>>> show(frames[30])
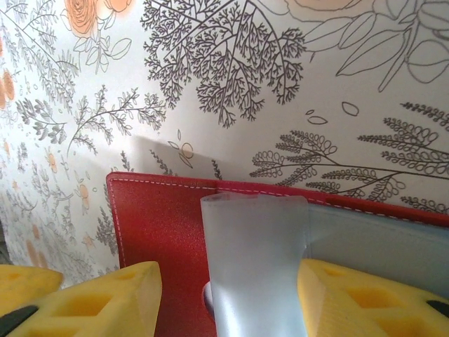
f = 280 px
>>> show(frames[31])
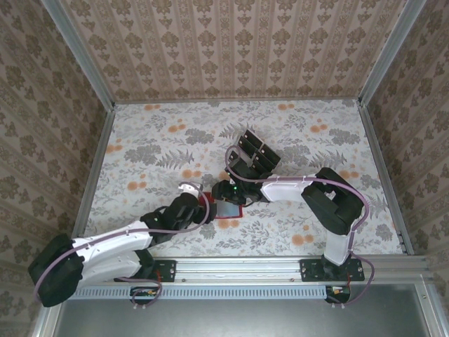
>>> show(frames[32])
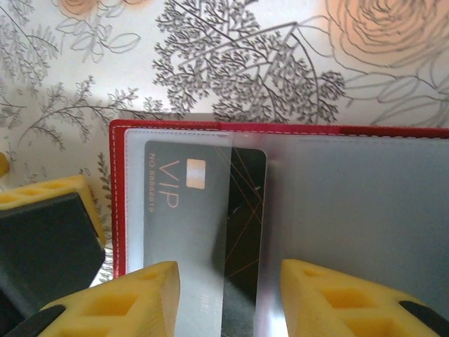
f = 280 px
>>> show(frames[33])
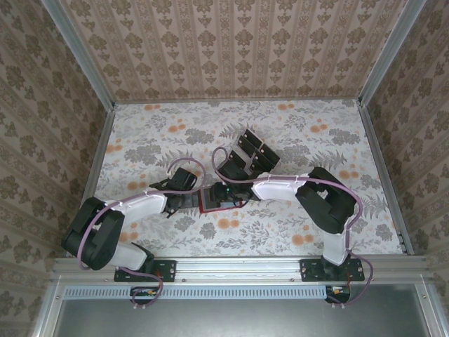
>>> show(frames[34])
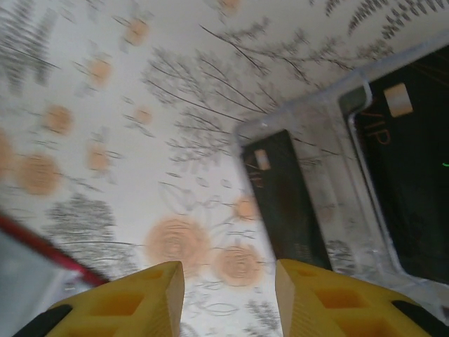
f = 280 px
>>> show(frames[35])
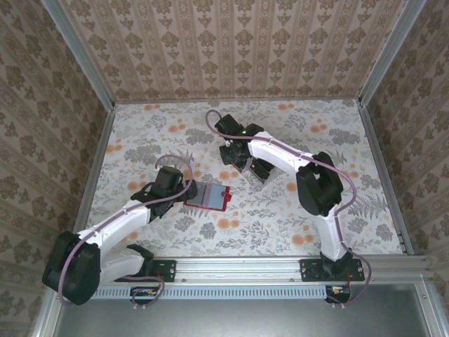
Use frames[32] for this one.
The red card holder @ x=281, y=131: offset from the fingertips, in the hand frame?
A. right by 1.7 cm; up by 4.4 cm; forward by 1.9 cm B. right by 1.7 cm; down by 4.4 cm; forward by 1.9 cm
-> A.
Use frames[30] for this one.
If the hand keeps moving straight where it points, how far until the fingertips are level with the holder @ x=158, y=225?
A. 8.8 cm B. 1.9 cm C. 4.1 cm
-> C.
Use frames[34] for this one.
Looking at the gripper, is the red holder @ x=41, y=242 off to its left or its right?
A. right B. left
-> B.
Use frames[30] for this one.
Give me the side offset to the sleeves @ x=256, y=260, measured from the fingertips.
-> right by 1.0 cm
